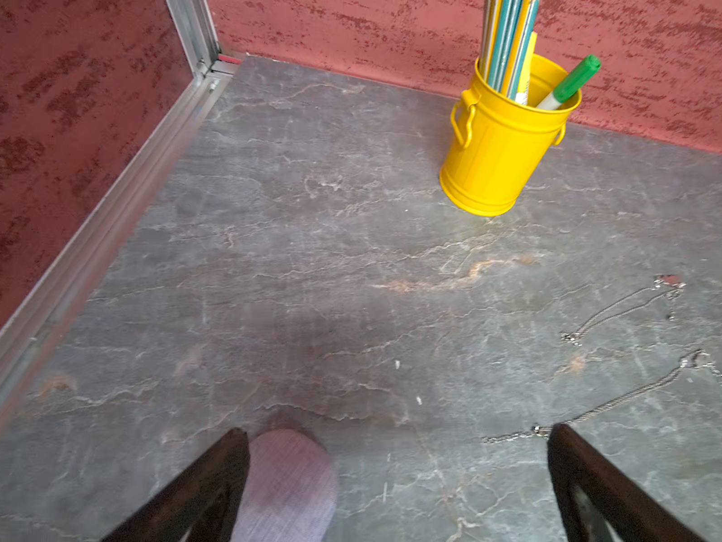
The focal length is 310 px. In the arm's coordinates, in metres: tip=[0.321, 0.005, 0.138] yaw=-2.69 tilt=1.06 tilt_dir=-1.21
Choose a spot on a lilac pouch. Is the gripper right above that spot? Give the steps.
Lilac pouch: at (288, 484)
Spot straight below the gripper: (366, 465)
Offset right in the picture ≈ -0.044 m
Offset up in the picture ≈ -0.010 m
Picture right, in the arm's axes = (cos(yaw), sin(yaw)) = (cos(-2.69), sin(-2.69)) = (-0.900, -0.436)
Picture up, in the arm's axes = (-sin(yaw), cos(yaw)) = (0.436, -0.900)
Move = offset right × picture right + offset up × picture up = -0.044 × (-0.900, -0.436) + (-0.010) × (0.436, -0.900) = (0.035, 0.028) m
New position = tip + move = (0.321, 0.005) + (0.035, 0.028) = (0.356, 0.033) m
Distance to move = √(0.035² + 0.028²) = 0.045 m
Lined up (within 0.02 m)? 0.045 ≥ 0.02, so no
